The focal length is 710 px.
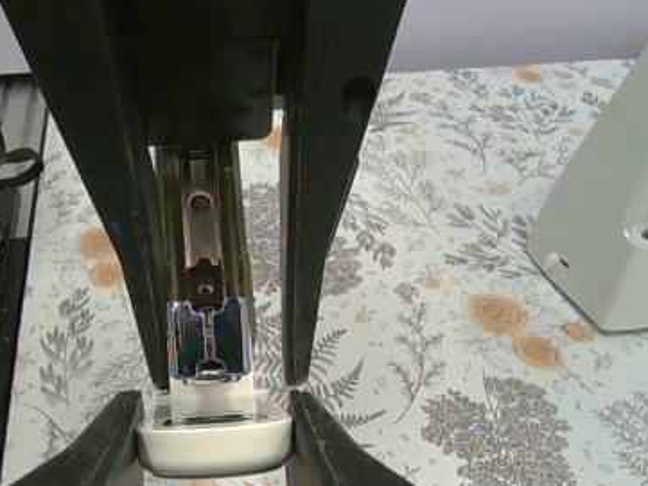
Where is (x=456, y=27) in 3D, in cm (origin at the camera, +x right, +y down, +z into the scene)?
(14.4, -23.8, 84.2)

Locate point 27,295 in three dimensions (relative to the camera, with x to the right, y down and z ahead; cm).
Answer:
(-21.6, 3.7, 49.2)

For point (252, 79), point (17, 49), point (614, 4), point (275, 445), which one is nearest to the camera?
point (275, 445)

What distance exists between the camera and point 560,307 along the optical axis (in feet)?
1.728

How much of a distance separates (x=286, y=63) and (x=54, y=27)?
53 mm

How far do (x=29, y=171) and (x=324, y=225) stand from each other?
473 millimetres

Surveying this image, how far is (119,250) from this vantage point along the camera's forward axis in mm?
171

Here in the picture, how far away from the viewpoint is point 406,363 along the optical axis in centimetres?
47.1

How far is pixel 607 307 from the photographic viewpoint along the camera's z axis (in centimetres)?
49.6

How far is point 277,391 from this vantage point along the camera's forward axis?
44.1 centimetres

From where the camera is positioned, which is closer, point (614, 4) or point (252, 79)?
point (252, 79)

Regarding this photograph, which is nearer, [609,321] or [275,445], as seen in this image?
[275,445]

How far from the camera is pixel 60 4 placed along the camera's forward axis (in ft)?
0.455

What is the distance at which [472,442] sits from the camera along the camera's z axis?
0.426 m

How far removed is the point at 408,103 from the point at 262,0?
613 mm

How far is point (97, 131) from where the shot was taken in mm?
156

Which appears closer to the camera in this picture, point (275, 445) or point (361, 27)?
point (275, 445)

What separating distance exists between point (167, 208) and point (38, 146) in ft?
1.822

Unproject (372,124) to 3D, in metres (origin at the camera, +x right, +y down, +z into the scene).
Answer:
(0.045, -0.114, 0.716)

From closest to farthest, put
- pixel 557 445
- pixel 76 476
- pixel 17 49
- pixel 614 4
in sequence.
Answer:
pixel 76 476 < pixel 557 445 < pixel 17 49 < pixel 614 4

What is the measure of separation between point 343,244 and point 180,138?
1.320 ft

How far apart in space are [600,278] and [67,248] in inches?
15.21

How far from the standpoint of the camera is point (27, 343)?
45.4cm
